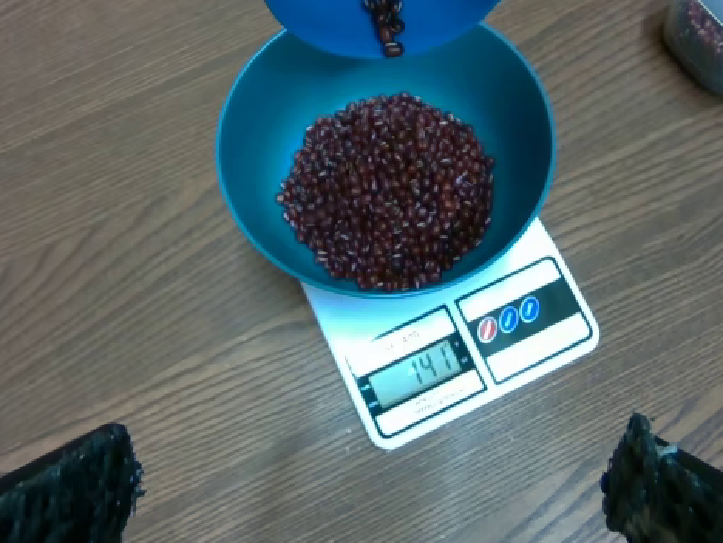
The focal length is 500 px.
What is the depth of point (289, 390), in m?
0.311
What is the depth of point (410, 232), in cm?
29.0
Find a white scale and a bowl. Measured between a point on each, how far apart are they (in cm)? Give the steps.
White scale: at (436, 351), depth ≈ 29.8 cm
Bowl: at (475, 79), depth ≈ 29.0 cm
Offset in the image plane ≈ 16.0 cm
Depth offset = 29.8 - 29.0 = 0.8 cm
Total distance = √(offset in the image plane² + depth offset²) = √(16.0² + 0.8²) = 16.0 cm
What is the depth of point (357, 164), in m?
0.302
